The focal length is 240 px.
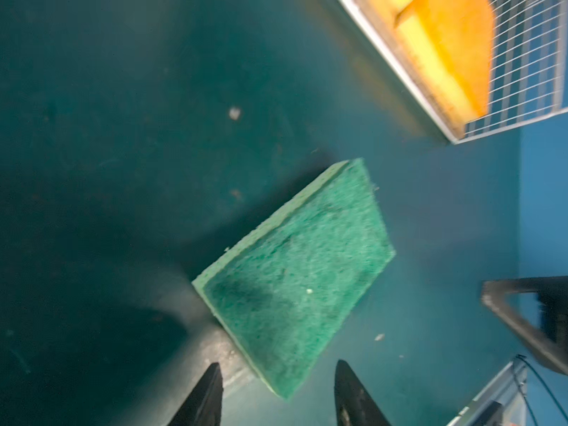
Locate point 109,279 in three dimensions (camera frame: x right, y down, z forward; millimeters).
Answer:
(-67, 24, 89)

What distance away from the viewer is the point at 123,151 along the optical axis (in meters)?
0.093

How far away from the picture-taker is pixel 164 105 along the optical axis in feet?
0.336

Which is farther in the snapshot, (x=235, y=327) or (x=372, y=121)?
(x=372, y=121)

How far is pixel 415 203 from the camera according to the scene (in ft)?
0.747

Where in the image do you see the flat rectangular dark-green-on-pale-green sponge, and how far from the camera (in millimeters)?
(296, 273), 118 millimeters

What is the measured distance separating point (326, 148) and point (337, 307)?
9.3 centimetres

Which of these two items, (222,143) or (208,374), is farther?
(222,143)

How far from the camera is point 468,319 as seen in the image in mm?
305

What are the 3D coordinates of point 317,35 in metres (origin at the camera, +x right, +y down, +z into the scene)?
(0.021, -0.105, 0.157)

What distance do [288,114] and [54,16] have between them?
0.100m

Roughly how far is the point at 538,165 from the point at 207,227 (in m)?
0.625

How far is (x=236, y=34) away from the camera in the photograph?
0.404ft

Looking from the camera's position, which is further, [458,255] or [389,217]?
[458,255]

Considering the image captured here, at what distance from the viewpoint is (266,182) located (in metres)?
0.131

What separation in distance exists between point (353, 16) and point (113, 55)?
0.158 metres

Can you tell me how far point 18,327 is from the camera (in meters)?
0.074

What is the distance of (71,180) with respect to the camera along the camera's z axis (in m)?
0.084
